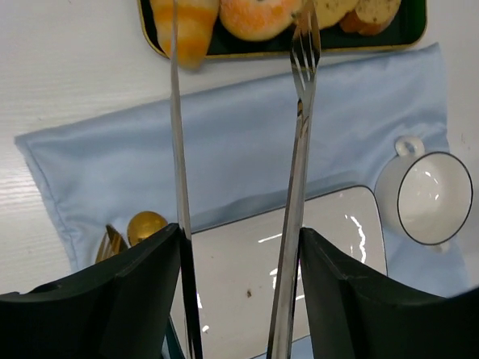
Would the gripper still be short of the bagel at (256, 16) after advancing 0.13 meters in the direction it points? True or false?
True.
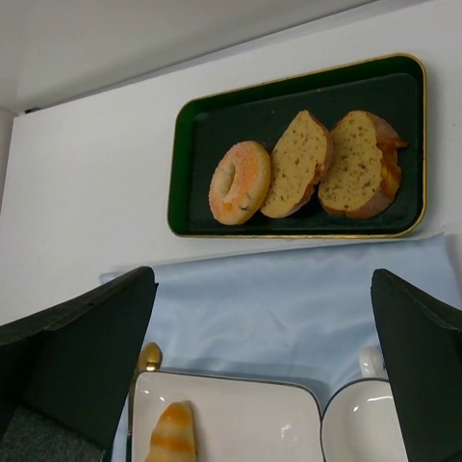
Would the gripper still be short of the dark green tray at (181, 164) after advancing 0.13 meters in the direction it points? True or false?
True.
